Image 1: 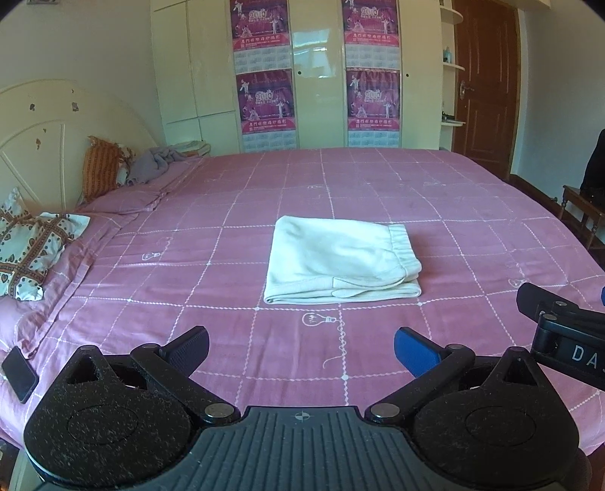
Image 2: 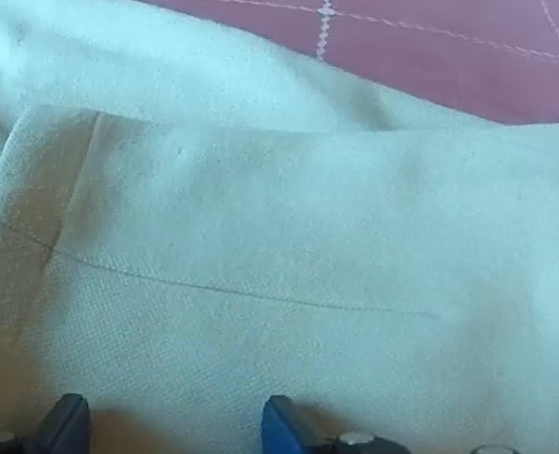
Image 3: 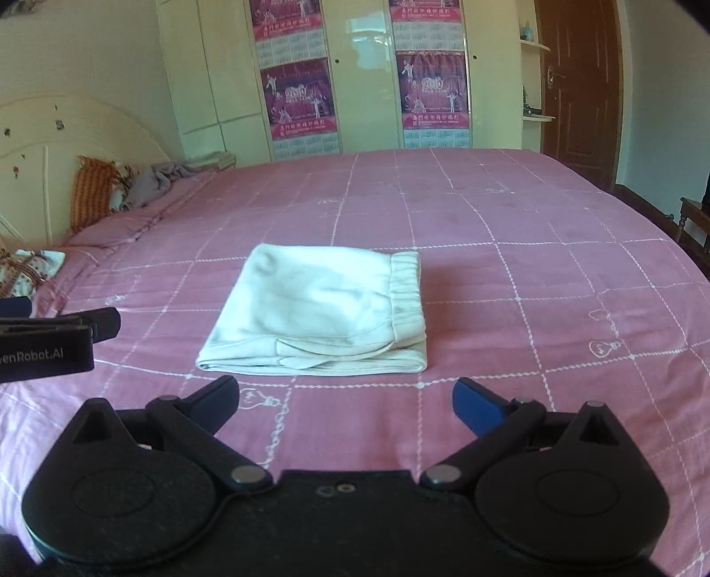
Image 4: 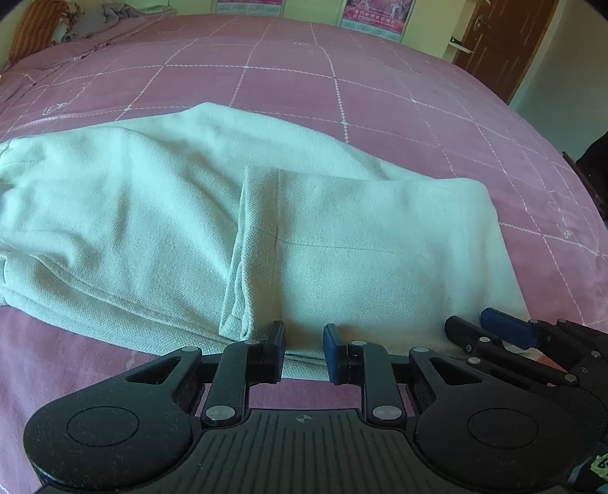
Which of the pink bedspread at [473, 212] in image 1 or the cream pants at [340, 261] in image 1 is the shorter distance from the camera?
the cream pants
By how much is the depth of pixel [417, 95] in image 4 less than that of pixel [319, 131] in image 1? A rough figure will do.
55 inches
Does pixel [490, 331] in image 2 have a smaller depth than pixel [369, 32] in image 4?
yes
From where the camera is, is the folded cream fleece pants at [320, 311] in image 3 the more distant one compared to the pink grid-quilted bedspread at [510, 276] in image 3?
no
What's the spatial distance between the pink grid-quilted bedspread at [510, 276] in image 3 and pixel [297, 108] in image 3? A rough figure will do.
64 inches
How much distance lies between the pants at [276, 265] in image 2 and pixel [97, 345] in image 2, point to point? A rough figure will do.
2 inches
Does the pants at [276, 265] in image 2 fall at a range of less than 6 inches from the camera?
no
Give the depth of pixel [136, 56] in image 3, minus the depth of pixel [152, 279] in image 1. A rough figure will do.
21 inches
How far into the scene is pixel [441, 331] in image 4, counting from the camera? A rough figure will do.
7 inches
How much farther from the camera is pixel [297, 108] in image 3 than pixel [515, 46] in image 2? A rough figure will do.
50 inches
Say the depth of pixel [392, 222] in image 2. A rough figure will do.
8 inches
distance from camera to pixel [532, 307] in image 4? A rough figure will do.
8 inches
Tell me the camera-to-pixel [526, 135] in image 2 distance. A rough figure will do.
9 inches
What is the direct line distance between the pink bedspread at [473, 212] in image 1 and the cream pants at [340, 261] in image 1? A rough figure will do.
21 inches
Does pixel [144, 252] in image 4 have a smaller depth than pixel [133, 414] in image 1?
no
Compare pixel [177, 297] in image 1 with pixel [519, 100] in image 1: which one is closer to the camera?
pixel [177, 297] in image 1
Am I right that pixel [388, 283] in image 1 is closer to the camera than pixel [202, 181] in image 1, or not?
yes
